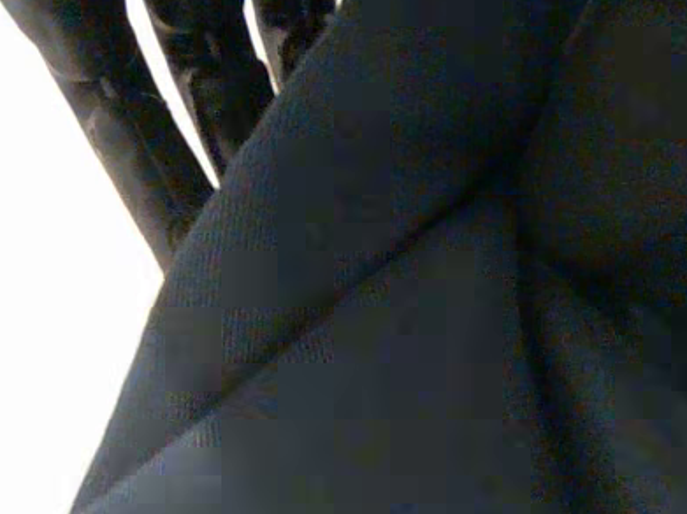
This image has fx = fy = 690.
point (118,307) camera depth	51.6 centimetres
point (46,511) depth estimate	50.0 centimetres
viewer distance to point (23,416)	49.8 centimetres
measured depth of point (99,257)	51.4 centimetres
camera range to point (36,327)	50.2 centimetres
direct distance point (57,248)–point (99,257)	2.9 centimetres
point (57,248) depth	50.7 centimetres
point (46,511)–point (36,327) distance	13.3 centimetres
